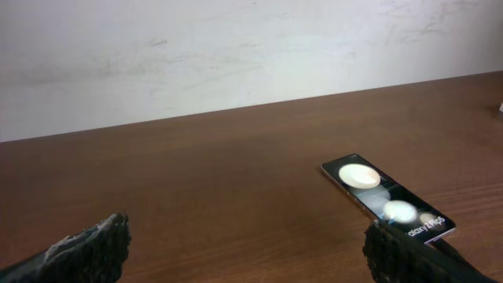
| the phone maximum length | 17 centimetres. |
